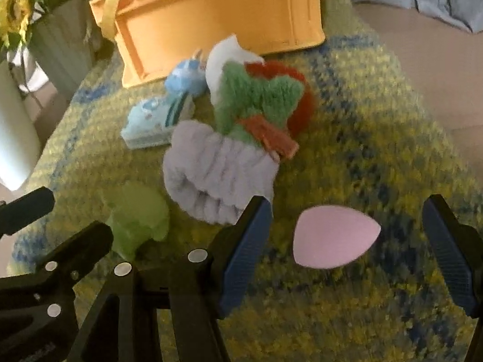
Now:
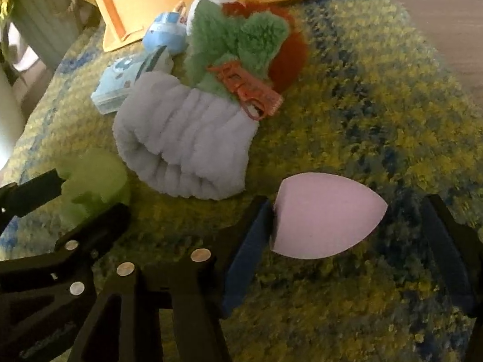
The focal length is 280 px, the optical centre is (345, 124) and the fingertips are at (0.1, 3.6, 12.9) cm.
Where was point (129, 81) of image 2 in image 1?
[159, 123]
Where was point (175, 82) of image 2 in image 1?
[210, 131]
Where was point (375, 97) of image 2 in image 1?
[372, 142]
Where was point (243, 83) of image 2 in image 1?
[267, 133]
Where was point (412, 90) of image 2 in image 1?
[402, 135]
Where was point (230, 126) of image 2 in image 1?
[259, 167]
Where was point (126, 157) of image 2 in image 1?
[172, 191]
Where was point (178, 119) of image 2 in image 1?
[218, 162]
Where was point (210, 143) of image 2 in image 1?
[245, 181]
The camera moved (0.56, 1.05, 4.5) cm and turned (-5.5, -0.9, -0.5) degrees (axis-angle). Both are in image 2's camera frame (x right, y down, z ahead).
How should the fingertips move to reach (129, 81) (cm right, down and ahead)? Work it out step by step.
In image 1: (159, 123)
Lens distortion: too large to triangulate
Estimated depth ≈ 17.1 cm
Right of the camera ≈ -17.2 cm
Down from the camera ≈ -3.5 cm
From the fingertips = (right, down, depth) - fingertips = (-17.2, -3.5, 17.1) - (0.1, 3.6, 12.9) = (-17.3, -7.1, 4.2) cm
Between the fingers? no
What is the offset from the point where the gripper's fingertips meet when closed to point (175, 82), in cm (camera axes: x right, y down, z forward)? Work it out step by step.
In image 1: (210, 131)
Lens distortion: too large to triangulate
Estimated depth ≈ 13.8 cm
Right of the camera ≈ -9.8 cm
Down from the camera ≈ -2.4 cm
From the fingertips = (right, down, depth) - fingertips = (-9.8, -2.4, 13.8) - (0.1, 3.6, 12.9) = (-9.9, -6.0, 0.9) cm
Between the fingers? no
